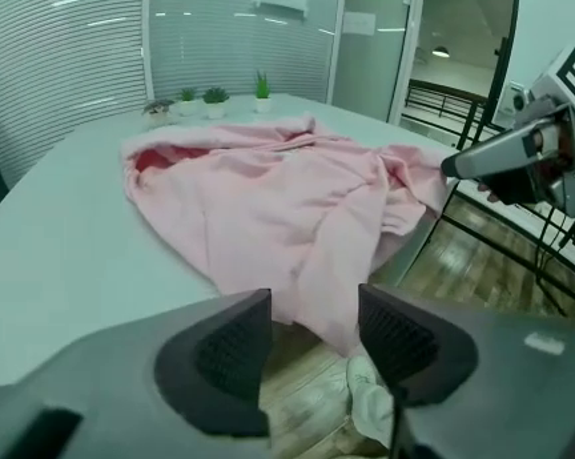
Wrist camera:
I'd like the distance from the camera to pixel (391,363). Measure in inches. 3 in.
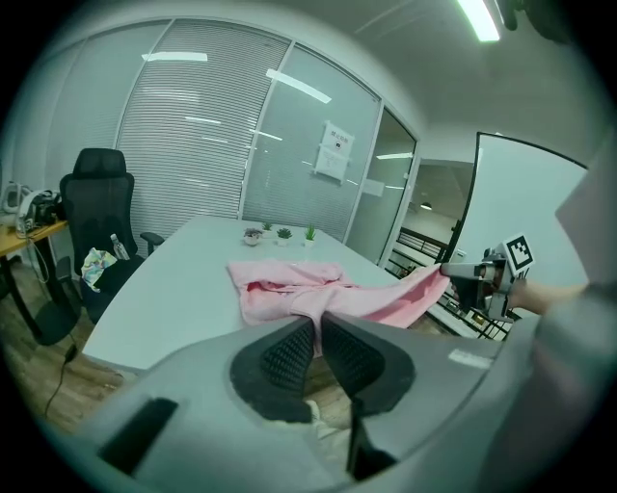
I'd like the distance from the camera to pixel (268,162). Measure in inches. 39 in.
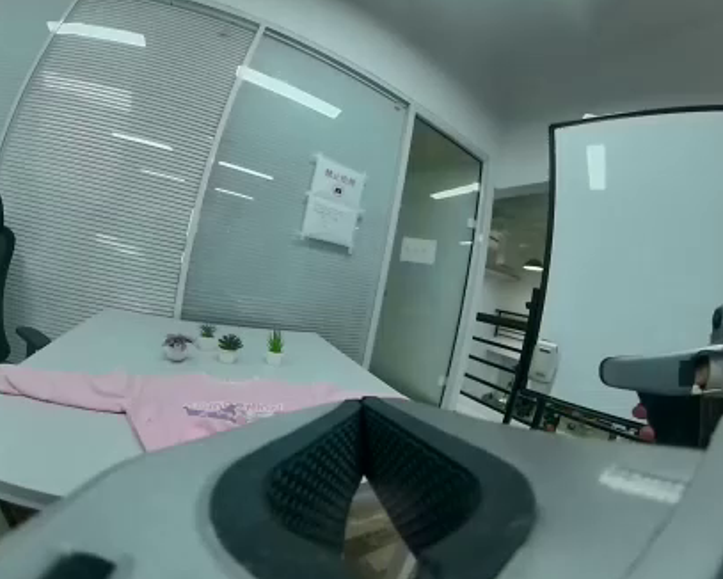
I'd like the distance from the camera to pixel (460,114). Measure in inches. 76 in.
